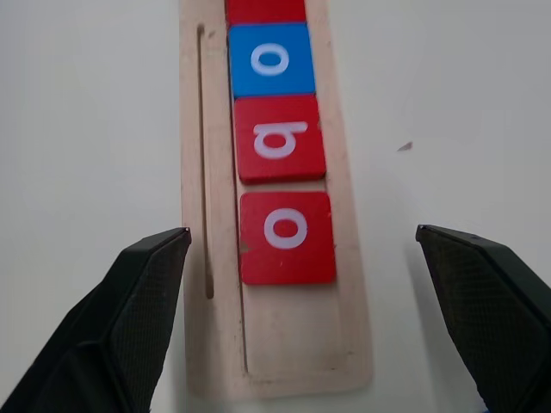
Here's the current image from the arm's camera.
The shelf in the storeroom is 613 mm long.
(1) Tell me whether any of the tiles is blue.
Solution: Yes, one is blue.
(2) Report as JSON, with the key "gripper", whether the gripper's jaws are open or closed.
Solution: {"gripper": "open"}
(3) So how far away from us is the long narrow light-wood tray seen at <219, 285> in this picture (centimeters)? Leave out the unit.
Solution: 12.1
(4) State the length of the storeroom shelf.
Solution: 613 mm
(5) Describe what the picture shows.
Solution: Red and blue square tiles with white letter-like markings sit in a row in a narrow pale wooden tray on a white surface, with two black gripper jaws at the sides.
